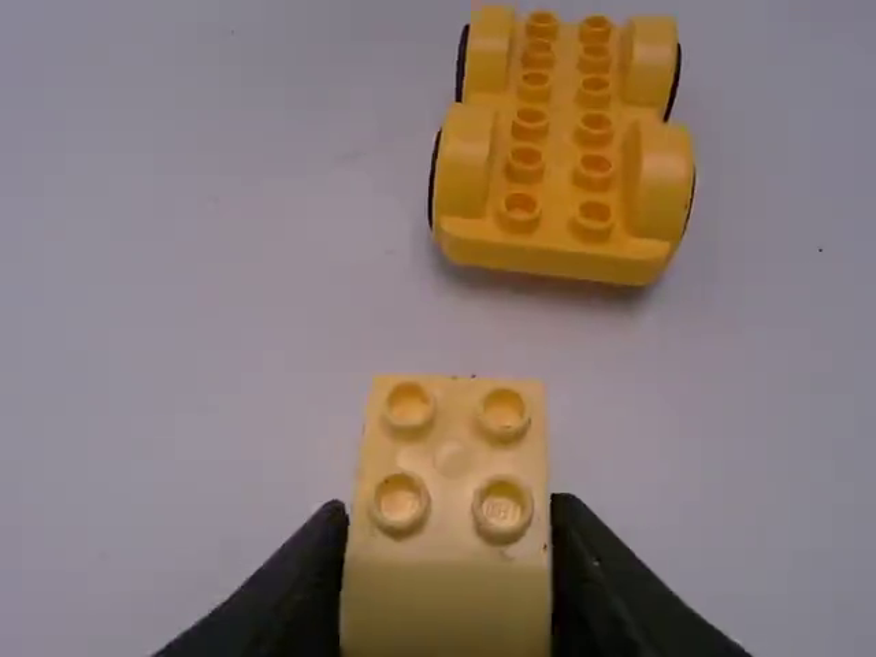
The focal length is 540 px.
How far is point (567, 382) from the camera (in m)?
0.119
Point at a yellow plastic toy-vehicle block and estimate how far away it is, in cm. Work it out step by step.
Pixel: (448, 544)
Endpoints: (352, 516), (548, 516)
Size in pixels = 548 - 352 = 196 px
Physical size: about 3.0 cm
Distance from the camera = focal length * physical size / size in pixels = 540 * 3.0 / 196 = 8.3 cm
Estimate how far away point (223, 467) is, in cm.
10.8
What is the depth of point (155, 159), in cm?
15.9
